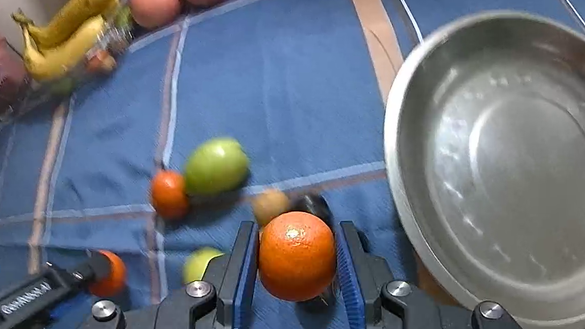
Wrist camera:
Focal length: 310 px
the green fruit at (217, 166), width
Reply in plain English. About 0.047 meters across.
